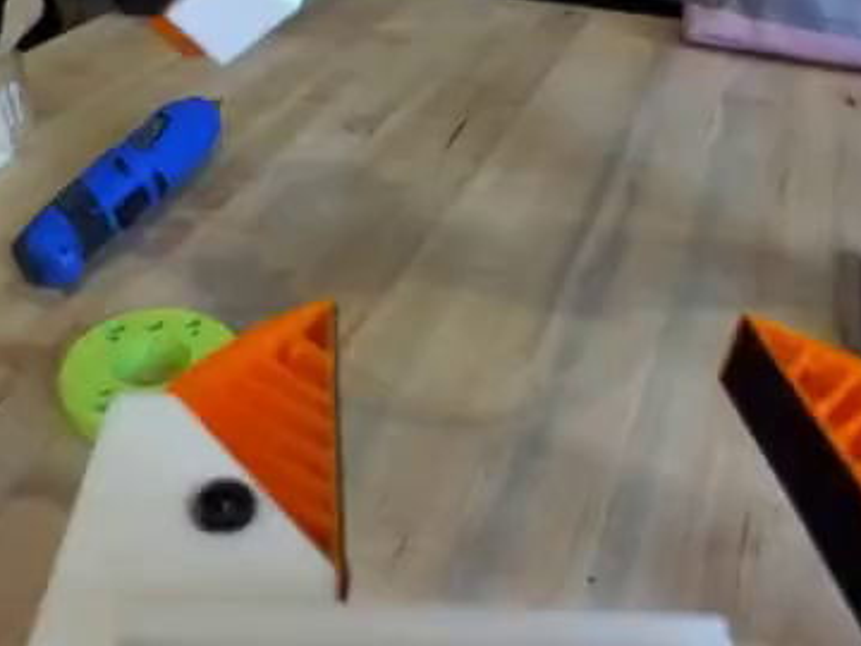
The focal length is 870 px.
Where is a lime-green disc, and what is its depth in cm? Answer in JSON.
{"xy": [130, 355], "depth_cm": 42.9}
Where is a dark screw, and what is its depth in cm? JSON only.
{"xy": [226, 498], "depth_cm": 11.6}
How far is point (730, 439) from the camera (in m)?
0.402
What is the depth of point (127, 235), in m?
0.546
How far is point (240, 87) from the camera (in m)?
0.736
